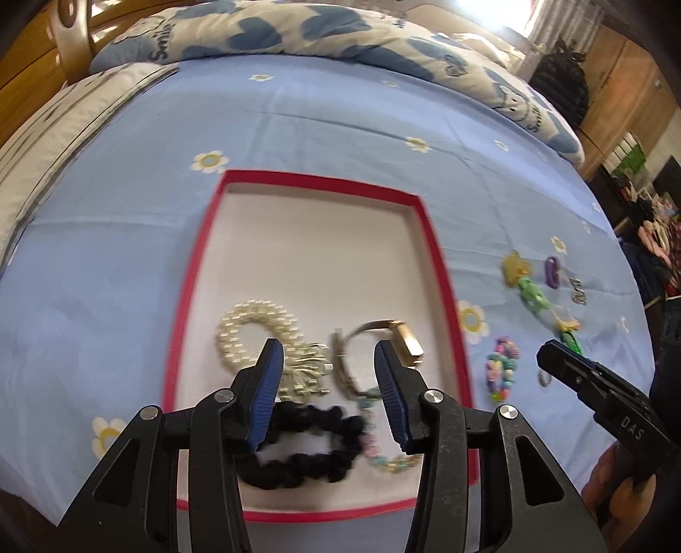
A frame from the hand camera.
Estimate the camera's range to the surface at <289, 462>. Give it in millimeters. The surface at <289, 462> sits about 131 millimeters away.
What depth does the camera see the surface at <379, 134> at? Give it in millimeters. 367 millimeters, roughly.
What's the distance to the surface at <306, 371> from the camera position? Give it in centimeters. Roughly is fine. It's 18 centimeters away.
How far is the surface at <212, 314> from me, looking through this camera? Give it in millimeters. Roughly 188 millimeters.
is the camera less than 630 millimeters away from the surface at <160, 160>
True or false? True
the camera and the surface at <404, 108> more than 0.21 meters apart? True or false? True
